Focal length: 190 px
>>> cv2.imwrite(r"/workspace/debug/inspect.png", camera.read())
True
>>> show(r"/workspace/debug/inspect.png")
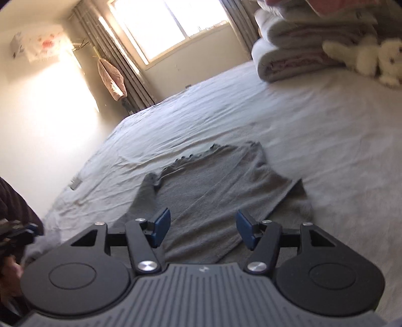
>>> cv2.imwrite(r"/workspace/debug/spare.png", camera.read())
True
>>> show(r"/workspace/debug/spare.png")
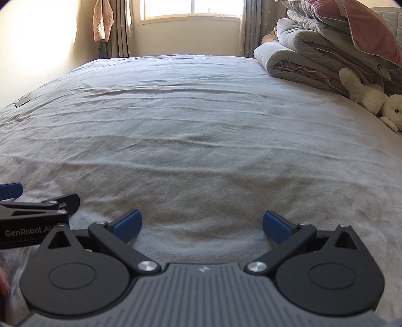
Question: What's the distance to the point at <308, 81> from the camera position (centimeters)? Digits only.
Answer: 58.8

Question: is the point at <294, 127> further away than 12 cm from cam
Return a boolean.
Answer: true

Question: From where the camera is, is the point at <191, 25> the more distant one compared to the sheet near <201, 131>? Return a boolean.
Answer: true

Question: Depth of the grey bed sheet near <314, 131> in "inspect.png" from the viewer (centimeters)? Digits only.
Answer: 31.7

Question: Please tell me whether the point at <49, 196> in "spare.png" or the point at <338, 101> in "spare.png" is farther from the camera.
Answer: point at <338, 101> in "spare.png"

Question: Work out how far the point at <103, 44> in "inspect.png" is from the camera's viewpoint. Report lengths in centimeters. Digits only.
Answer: 199.5

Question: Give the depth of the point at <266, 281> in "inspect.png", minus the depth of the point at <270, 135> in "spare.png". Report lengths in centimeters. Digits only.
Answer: -20.4

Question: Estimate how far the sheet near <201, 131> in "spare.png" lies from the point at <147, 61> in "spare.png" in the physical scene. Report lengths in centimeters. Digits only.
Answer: 99.5

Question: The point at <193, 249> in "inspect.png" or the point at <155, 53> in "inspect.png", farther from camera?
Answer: point at <155, 53> in "inspect.png"

